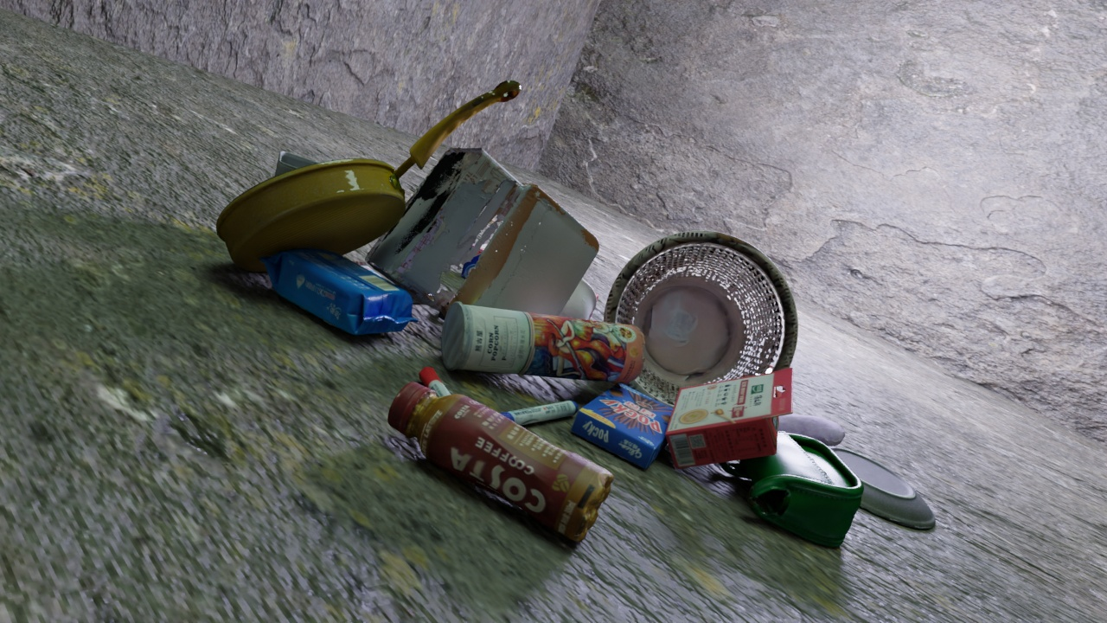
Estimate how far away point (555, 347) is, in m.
0.82
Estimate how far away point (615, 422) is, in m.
0.83
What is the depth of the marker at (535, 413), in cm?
76.8
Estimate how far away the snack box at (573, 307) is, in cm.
120.9
